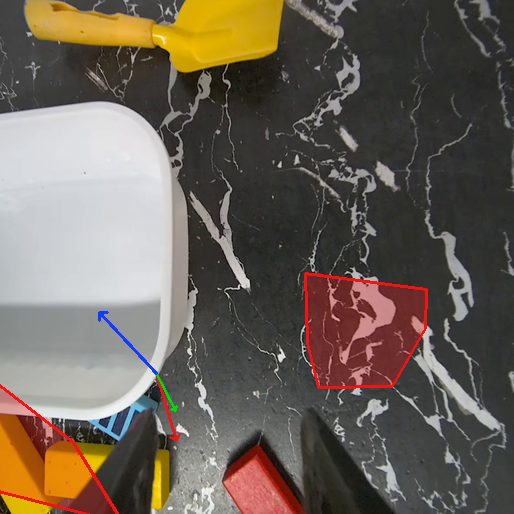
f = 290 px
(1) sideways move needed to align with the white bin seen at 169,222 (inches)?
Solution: Roughly 1.3 inches left for the white bin seen at 169,222.
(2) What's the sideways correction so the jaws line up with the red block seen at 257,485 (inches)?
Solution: Just about 0.7 inches right.
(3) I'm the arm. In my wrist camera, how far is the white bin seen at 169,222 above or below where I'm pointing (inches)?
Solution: 1.5 inches up in the wrist view.
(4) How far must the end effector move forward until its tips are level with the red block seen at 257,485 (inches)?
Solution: That'd be 1.6 inches.
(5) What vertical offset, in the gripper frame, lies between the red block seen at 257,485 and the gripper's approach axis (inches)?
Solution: The red block seen at 257,485 is 4.3 inches down.
